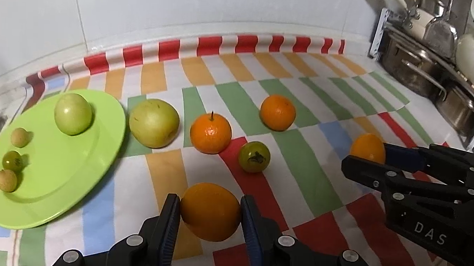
(1) How wide does the hand have to open to take the large pear?
Solution: 1.9 inches.
(2) How wide is the green persimmon, so I know how far to open the claw?
Solution: 1.2 inches.
(3) Tell me which of the green plate and the green apple is more distant from the lens.
Solution: The green apple.
